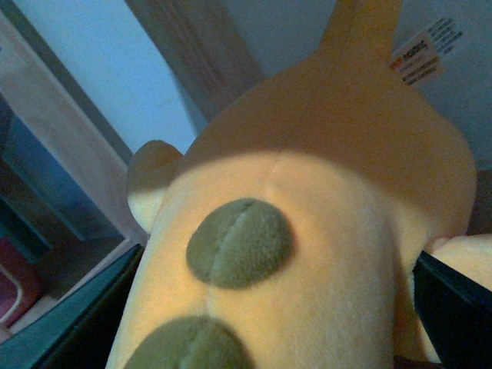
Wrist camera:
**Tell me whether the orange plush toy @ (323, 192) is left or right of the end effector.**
right

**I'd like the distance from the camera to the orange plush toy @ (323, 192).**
2.9 in

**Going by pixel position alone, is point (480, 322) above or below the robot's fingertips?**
below

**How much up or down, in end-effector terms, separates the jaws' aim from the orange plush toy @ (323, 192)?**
up by 1.3 in

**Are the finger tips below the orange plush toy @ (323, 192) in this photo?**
yes

